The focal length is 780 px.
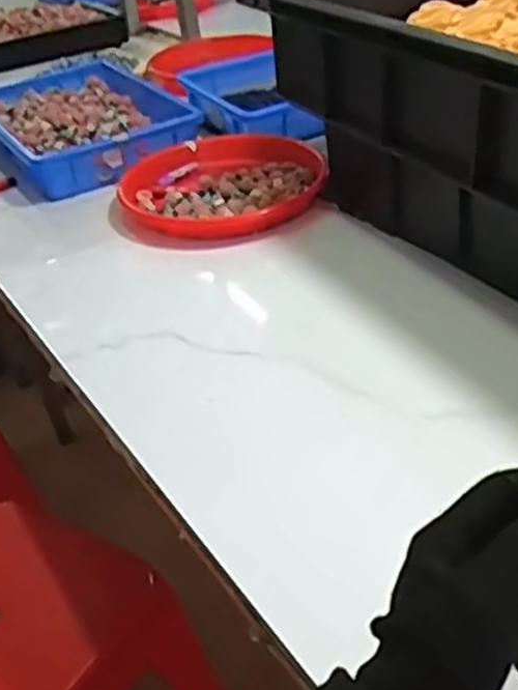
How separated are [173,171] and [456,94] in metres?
0.43

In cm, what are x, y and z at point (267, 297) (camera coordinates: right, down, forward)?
(0.9, -4.8, 79.3)

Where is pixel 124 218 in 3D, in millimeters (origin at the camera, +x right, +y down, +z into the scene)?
(-166, -157, 974)

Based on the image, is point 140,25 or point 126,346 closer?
point 126,346

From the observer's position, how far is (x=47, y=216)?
1.03m

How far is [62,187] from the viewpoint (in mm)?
1049

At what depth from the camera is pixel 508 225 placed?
687 millimetres

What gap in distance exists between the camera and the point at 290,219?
0.92 meters

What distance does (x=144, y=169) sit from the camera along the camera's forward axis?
104.2cm

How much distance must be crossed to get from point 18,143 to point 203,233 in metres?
0.38

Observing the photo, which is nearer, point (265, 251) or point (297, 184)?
point (265, 251)

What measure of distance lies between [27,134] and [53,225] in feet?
0.74

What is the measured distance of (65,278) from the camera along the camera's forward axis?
0.89 meters

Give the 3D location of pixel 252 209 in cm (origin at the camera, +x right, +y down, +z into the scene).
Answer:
(-0.8, -16.0, 93.4)

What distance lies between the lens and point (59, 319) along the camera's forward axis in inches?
31.63

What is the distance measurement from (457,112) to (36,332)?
460 mm

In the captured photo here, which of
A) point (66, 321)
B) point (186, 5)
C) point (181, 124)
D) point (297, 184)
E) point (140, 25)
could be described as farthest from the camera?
point (140, 25)

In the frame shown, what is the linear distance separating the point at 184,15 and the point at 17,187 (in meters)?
0.68

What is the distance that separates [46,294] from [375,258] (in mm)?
359

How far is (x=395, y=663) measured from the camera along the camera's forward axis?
284mm

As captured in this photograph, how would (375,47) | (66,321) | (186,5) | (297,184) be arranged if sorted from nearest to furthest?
(375,47) < (66,321) < (297,184) < (186,5)

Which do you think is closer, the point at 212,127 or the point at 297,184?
the point at 297,184

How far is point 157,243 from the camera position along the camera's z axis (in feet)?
3.03
